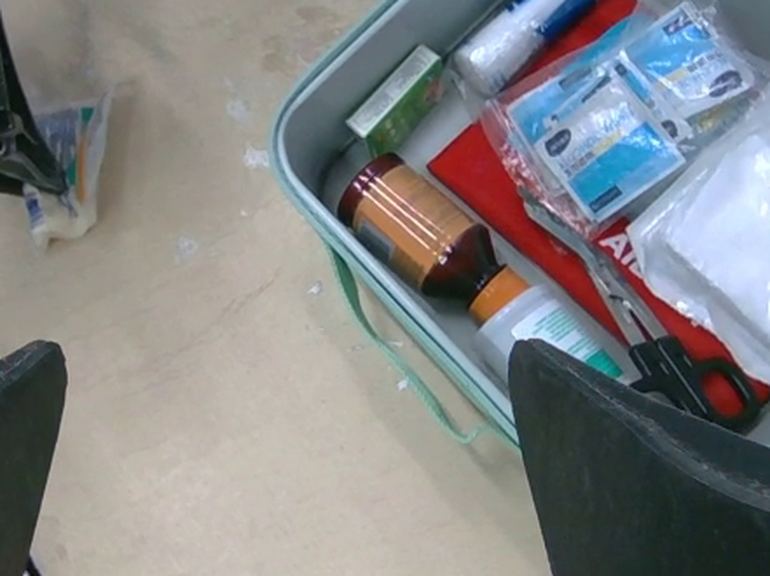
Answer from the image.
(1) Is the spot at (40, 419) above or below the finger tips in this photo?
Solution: below
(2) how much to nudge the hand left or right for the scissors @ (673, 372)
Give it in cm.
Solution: right: 16.6 cm
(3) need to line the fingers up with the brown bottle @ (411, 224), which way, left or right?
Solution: right
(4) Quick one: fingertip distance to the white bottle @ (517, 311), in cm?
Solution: roughly 21.7 cm
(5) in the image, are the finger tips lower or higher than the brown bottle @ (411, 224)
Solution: lower
